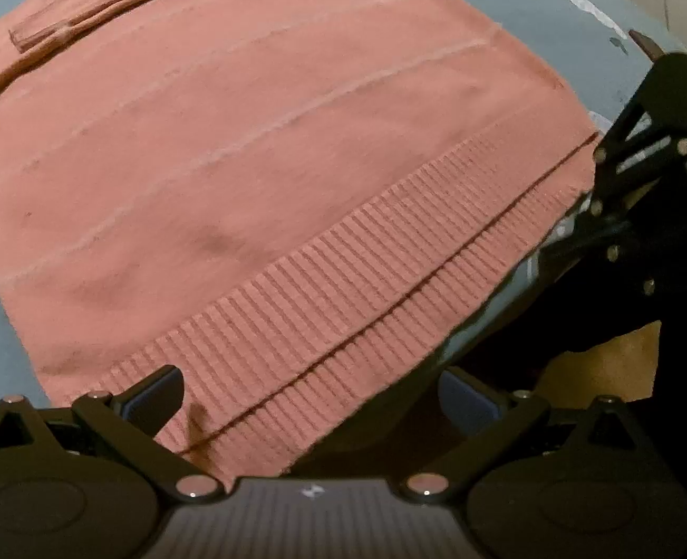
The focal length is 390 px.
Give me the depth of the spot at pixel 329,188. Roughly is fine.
21 centimeters

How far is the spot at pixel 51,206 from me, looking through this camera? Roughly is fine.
19 centimeters

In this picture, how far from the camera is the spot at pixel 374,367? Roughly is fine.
18 centimeters

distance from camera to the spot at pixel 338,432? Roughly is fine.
17 centimeters

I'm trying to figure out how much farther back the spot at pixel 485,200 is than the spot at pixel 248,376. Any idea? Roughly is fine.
6 centimeters

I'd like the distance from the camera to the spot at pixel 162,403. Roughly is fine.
11 centimeters

